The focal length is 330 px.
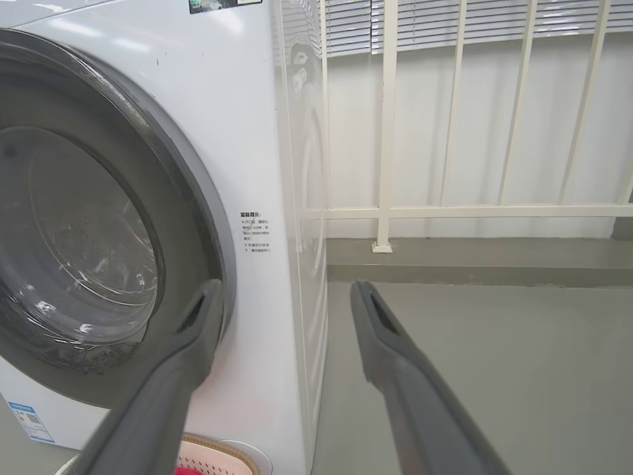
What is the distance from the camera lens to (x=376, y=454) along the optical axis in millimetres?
617

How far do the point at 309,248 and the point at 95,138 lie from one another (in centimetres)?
31.2

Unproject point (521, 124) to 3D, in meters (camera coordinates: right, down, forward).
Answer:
(0.722, -0.399, 1.256)

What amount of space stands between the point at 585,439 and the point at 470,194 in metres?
0.917

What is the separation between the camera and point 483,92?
124.8 cm

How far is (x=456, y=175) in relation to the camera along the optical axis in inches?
53.10

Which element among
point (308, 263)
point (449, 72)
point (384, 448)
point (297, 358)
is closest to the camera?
point (297, 358)

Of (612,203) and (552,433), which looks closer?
(552,433)

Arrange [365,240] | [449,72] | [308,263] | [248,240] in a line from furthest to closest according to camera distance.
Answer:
[365,240]
[449,72]
[308,263]
[248,240]

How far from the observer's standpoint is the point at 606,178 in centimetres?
131.6

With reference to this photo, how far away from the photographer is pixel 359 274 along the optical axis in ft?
4.131

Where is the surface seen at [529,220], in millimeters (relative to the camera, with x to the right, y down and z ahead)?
(864, -68, 1423)

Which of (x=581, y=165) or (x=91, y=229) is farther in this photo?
(x=581, y=165)

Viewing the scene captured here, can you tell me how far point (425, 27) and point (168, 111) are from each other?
112.2 centimetres

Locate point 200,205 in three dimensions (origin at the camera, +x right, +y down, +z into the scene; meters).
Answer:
(-0.114, -0.032, 0.308)

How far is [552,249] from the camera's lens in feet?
4.365

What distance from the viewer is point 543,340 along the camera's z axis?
3.084 feet

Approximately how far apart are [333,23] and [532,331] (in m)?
1.171

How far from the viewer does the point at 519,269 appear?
1.201 meters

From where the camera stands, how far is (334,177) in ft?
4.531

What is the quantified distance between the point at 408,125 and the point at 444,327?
0.763 meters

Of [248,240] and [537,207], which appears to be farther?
[537,207]

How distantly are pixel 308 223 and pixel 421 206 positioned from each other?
3.107 feet
